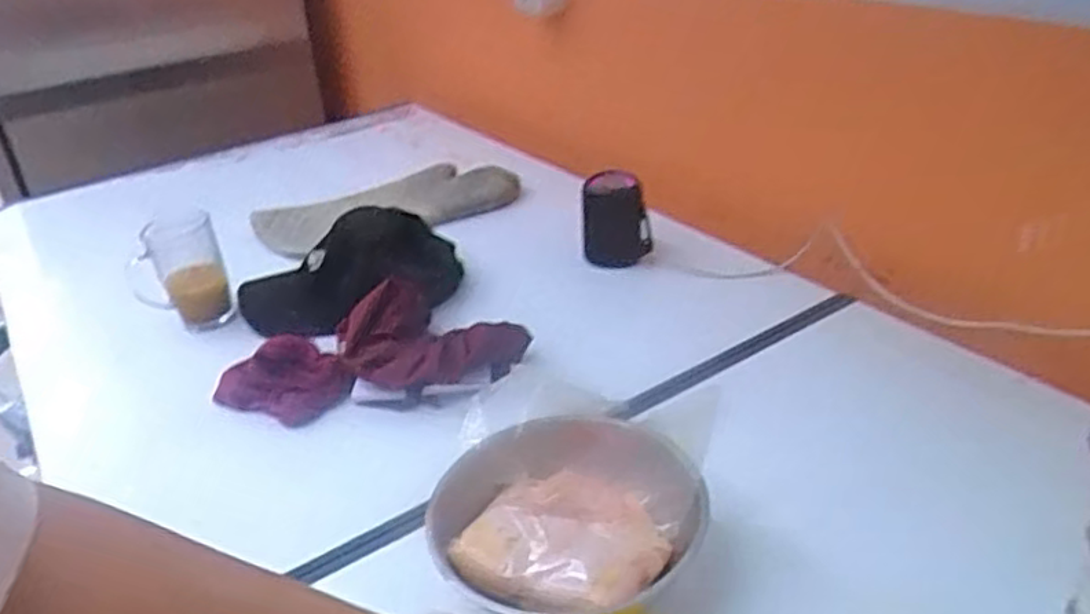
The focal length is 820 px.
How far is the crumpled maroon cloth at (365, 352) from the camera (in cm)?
86.1
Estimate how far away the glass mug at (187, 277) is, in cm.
97.9
